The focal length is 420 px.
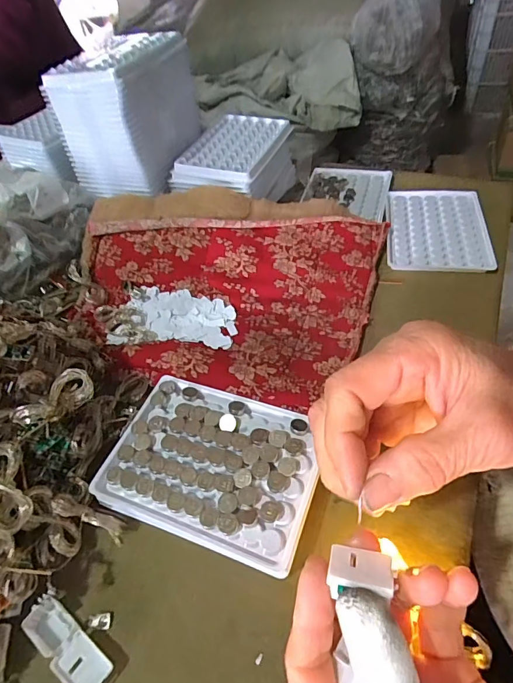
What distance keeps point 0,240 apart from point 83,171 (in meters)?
0.111

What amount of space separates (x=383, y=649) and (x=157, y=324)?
0.922 ft

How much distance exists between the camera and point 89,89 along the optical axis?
375 millimetres

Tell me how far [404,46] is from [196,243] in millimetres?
1350

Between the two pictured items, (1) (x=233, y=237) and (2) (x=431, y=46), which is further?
(2) (x=431, y=46)

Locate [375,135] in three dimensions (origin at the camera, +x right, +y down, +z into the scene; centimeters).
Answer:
(41.7, -72.5, 147.6)

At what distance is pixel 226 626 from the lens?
0.227 m

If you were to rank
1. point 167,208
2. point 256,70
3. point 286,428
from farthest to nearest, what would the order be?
1. point 256,70
2. point 167,208
3. point 286,428

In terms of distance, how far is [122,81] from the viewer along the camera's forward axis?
1.189ft

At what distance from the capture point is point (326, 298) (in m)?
0.371

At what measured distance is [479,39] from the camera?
7.032ft

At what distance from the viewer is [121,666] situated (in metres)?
0.219

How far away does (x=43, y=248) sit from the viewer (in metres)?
0.420

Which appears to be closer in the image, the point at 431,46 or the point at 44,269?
the point at 44,269

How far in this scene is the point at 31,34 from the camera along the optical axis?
830mm

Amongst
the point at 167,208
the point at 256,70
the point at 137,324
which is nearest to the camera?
the point at 137,324

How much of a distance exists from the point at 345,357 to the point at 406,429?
0.115m

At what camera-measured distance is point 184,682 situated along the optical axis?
0.210 metres

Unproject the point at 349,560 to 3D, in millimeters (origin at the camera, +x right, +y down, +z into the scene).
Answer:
(40, 95, 183)

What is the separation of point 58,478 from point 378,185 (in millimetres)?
456

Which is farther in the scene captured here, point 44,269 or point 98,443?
point 44,269

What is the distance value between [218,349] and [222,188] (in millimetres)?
174

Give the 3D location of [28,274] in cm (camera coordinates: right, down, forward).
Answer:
(-22.6, -6.7, 41.9)
